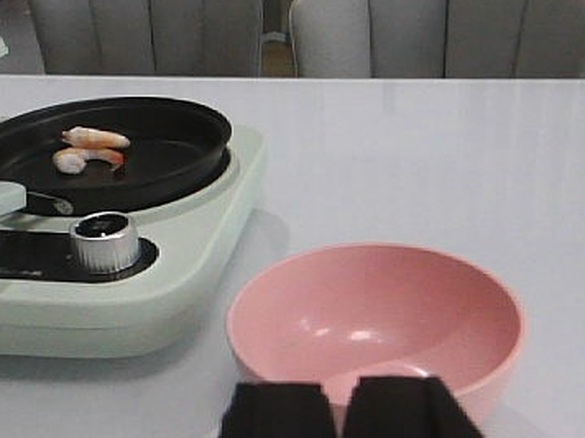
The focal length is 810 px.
closer to viewer the surface at [416, 30] vs the surface at [114, 268]:
The surface at [114, 268]
depth at the surface at [508, 115]:
76.3 cm
the surface at [449, 243] compared to the surface at [498, 27], nearer:
The surface at [449, 243]
depth to the surface at [365, 73]:
130.7 cm
distance camera to the surface at [447, 263]:
41.6 cm
the surface at [416, 30]–the surface at [508, 115] distance:
58.0 cm
